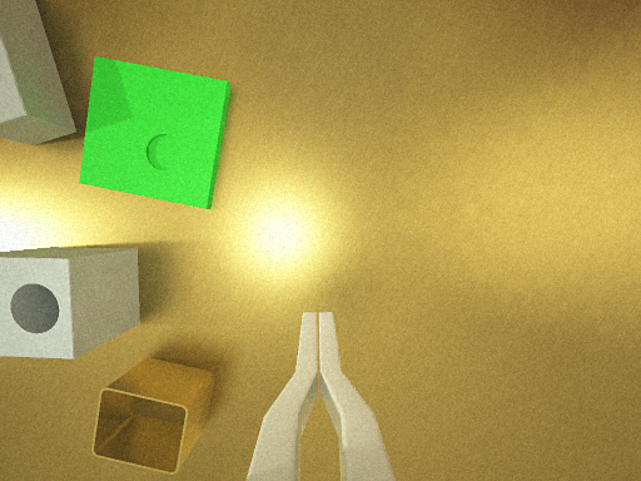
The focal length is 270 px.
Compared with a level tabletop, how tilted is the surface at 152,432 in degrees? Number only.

90

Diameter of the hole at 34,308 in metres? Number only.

0.04

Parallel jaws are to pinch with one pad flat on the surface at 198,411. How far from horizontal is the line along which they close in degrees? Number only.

0

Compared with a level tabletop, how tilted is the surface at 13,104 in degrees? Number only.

0

